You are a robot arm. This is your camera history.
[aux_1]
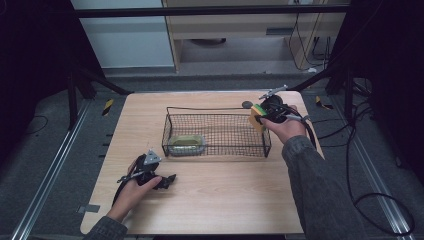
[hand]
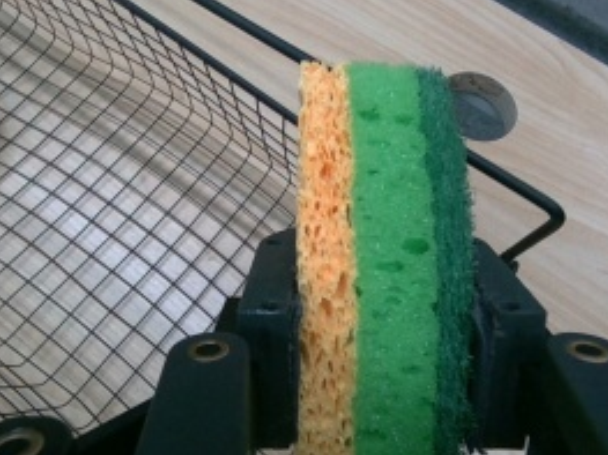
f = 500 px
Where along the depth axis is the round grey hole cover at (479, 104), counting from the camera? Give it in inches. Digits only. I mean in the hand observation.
12.4
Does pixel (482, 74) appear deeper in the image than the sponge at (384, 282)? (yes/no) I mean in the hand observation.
Yes
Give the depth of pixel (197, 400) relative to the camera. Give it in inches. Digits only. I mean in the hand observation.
2.4
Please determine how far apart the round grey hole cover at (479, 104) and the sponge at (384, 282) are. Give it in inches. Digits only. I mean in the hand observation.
10.8
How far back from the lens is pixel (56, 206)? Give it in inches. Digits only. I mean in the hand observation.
9.8
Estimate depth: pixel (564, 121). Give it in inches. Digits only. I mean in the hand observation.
11.5
